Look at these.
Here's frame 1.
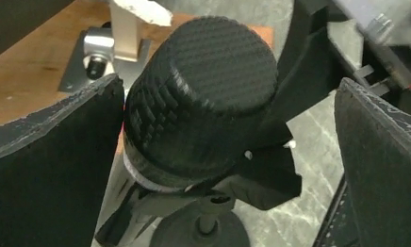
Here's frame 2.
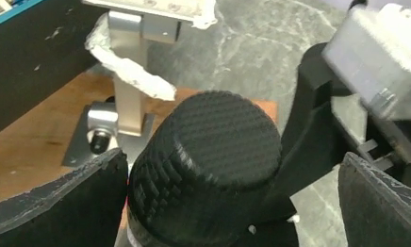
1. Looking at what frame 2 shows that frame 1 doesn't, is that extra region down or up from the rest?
Up
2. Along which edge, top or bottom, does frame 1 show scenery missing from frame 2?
Bottom
